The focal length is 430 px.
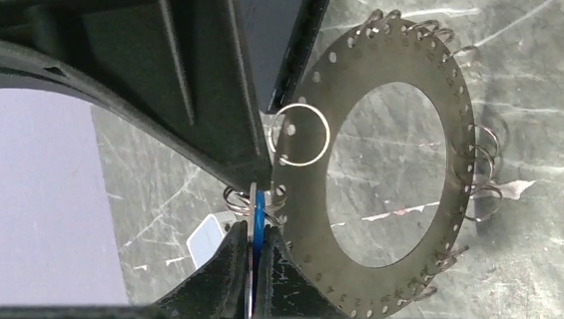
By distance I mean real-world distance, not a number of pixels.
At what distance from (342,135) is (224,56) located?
0.569 feet

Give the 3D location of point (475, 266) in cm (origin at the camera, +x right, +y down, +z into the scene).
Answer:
(11.2, 6.2, 24.7)

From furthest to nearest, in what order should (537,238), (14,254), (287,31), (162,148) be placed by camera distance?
(14,254) → (162,148) → (287,31) → (537,238)

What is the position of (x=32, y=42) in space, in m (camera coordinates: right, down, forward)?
(-0.079, -0.037, 0.136)

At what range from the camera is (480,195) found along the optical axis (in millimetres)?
243

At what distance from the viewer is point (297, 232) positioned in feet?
0.529

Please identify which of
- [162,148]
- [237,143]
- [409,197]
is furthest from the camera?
[162,148]

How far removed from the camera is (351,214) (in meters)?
0.313

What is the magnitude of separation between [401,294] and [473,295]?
81mm

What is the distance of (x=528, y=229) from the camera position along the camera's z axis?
0.225 meters

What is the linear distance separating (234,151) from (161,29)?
4.9cm

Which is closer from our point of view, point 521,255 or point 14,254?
point 521,255

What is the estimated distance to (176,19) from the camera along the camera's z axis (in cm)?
14.7

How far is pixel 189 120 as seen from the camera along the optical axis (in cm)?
15.4

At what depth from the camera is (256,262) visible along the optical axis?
0.107 meters

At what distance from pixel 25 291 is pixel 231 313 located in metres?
0.631

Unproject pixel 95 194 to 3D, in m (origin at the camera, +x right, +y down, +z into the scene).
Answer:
(-0.295, 0.056, 0.674)

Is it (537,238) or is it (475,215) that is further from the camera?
(475,215)

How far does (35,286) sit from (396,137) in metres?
0.553

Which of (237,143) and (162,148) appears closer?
(237,143)

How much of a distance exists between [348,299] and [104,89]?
0.403 feet

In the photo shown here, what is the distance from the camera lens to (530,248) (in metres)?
0.225

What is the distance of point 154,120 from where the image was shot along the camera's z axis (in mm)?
151
